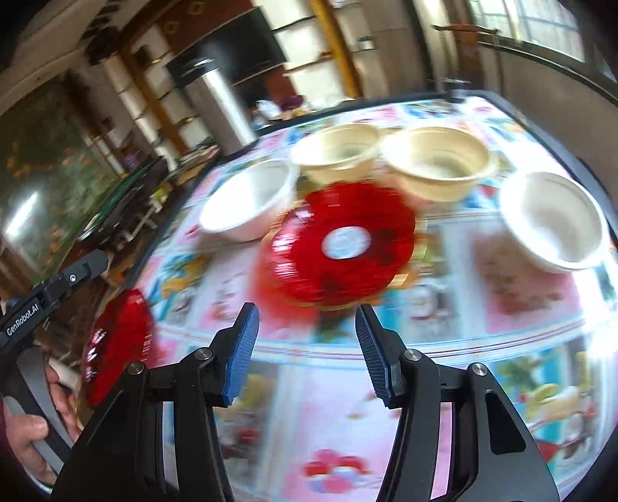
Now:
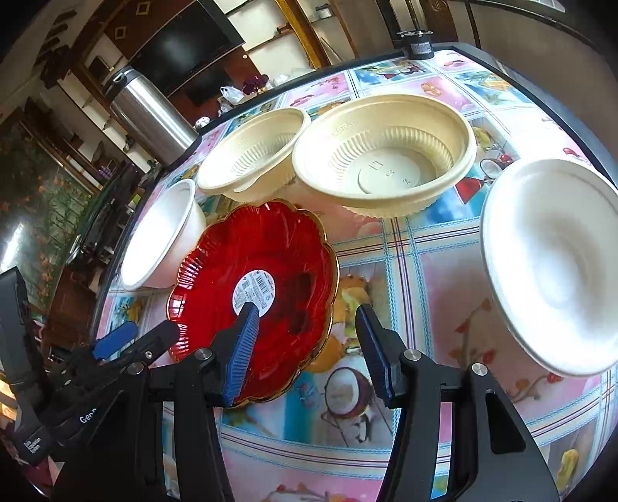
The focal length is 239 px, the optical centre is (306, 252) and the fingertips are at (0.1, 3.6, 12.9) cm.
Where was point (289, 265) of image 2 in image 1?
[376, 224]
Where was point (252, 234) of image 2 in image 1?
[345, 202]
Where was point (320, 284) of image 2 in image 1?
[407, 235]
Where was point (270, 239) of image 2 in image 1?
[362, 206]
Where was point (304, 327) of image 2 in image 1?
[394, 261]
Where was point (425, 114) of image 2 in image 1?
[463, 143]
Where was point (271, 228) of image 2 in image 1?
[363, 198]
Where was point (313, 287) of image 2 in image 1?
[399, 237]
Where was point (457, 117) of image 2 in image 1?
[483, 147]
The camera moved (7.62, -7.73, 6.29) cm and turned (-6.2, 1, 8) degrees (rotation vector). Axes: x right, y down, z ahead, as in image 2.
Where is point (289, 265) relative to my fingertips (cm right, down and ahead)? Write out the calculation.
Match in image 1: (376, 224)
Lens distortion: small
With the camera's turn undone = (376, 224) rotated by (6.2, -1, -8) degrees = (366, 188)
Shift in x = 366 − 289 = 77 px
Pixels from centre = 366 − 306 = 60 px
Depth = (focal length × move right − pixels from centre × move ahead) / shift = (239 × 7.62 − 60 × 6.29) / 77 = (1821.18 − 377.4) / 77 = 1443.78 / 77 = 18.8 cm
Right of the camera = (x − centre x) × depth / focal length = (289 − 306) × 18.8 / 239 = -1.3 cm
Down from the camera = (y − centre y) × depth / focal length = (265 − 252) × 18.8 / 239 = 1.0 cm
From the fingertips = (right, down, depth) − fingertips = (-1.3, 1.0, 18.8) − (0.1, 3.6, 12.9) = (-1.4, -2.6, 5.9) cm
If I closed now, would that point be between the fingertips? no
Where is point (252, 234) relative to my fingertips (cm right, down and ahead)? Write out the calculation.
Match in image 1: (345, 202)
Lens distortion: small
With the camera's turn undone = (345, 202) rotated by (6.2, -1, -8) degrees = (332, 170)
Shift in x = 332 − 252 = 80 px
Pixels from centre = 332 − 306 = 26 px
Depth = (focal length × move right − pixels from centre × move ahead) / shift = (239 × 7.62 − 26 × 6.29) / 80 = (1821.18 − 163.54) / 80 = 1657.64 / 80 = 20.7 cm
Right of the camera = (x − centre x) × depth / focal length = (252 − 306) × 20.7 / 239 = -4.7 cm
Down from the camera = (y − centre y) × depth / focal length = (234 − 252) × 20.7 / 239 = -1.6 cm
From the fingertips = (right, down, depth) − fingertips = (-4.7, -1.6, 20.7) − (0.1, 3.6, 12.9) = (-4.8, -5.2, 7.8) cm
If I closed now, would that point be between the fingertips? no
